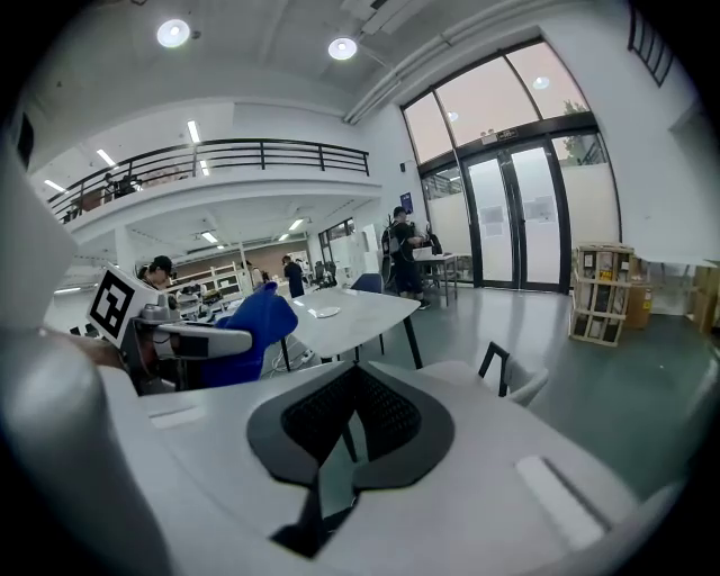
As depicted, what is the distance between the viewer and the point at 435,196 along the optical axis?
3.22 m

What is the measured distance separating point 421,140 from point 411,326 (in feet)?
13.79

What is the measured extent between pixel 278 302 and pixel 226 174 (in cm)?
343.8

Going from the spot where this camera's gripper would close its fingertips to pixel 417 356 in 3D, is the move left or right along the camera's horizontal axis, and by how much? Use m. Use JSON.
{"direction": "right", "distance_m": 0.376}

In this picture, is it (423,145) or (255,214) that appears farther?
(255,214)

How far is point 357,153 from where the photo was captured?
3859 millimetres

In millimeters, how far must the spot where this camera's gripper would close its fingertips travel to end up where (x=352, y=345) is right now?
532

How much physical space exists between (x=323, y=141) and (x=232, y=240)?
3.94 meters

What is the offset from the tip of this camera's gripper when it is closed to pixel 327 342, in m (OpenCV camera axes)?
(-0.115, 0.192, 0.556)

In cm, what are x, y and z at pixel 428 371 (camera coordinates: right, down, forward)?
(34.7, 44.5, 75.1)

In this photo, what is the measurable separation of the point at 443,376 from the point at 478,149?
3.63 meters

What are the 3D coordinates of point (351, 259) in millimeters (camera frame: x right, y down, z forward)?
(-195, -694, 5045)

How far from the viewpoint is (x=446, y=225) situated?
10.503 ft

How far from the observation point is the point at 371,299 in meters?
1.12

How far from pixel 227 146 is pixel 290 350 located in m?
3.80

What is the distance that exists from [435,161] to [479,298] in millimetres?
2854

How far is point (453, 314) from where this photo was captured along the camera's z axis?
2.16 metres

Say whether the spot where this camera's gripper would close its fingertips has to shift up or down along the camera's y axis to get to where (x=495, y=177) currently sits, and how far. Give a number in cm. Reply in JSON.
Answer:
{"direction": "up", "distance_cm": 187.7}

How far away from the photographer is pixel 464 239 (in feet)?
9.73

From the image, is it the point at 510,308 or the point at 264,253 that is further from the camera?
the point at 264,253

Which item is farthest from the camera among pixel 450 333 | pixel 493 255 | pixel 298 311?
pixel 493 255

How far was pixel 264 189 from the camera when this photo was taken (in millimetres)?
2621

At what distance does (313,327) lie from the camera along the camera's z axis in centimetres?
82.8

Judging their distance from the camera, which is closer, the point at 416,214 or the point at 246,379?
the point at 246,379

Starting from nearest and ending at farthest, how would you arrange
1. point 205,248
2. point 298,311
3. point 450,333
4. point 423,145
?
point 298,311, point 450,333, point 423,145, point 205,248

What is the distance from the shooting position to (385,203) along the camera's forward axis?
399.4 centimetres

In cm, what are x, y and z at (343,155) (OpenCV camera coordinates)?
(-35.3, -311.7, 360.7)
